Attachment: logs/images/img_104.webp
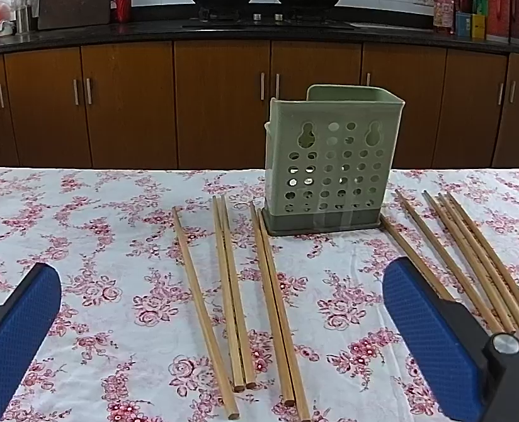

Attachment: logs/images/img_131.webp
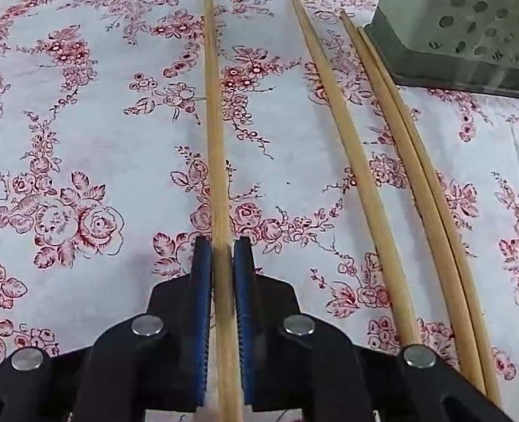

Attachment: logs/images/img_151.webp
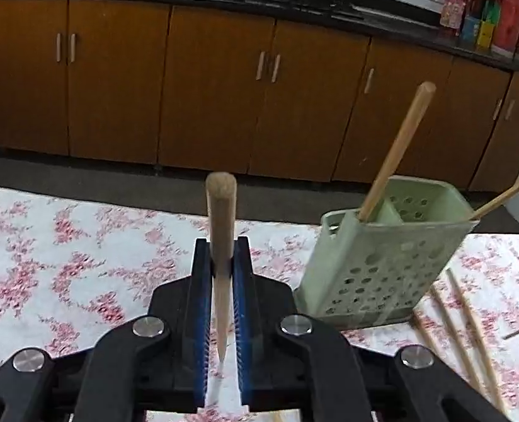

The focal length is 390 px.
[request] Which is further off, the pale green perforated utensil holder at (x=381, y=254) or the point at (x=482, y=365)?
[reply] point at (x=482, y=365)
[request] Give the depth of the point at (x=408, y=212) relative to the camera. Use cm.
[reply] 36.0
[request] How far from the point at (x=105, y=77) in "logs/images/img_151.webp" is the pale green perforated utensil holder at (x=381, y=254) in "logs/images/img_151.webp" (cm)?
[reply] 130.9
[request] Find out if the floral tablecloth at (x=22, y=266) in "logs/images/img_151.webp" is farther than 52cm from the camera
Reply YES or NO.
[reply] NO.
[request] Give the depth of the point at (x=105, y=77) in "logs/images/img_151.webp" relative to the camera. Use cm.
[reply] 129.9
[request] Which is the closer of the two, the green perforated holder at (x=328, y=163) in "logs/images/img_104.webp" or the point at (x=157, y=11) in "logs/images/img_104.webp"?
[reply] green perforated holder at (x=328, y=163) in "logs/images/img_104.webp"
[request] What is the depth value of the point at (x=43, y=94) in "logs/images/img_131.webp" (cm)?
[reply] 15.6
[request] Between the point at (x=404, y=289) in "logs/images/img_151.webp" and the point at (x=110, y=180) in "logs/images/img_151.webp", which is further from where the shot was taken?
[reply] point at (x=110, y=180) in "logs/images/img_151.webp"
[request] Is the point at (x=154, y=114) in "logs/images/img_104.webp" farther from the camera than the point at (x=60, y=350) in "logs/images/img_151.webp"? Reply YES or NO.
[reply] YES.
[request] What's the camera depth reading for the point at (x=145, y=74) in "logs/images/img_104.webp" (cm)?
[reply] 139.7
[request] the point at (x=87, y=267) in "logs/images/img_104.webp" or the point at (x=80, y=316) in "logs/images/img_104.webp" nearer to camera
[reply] point at (x=80, y=316) in "logs/images/img_104.webp"
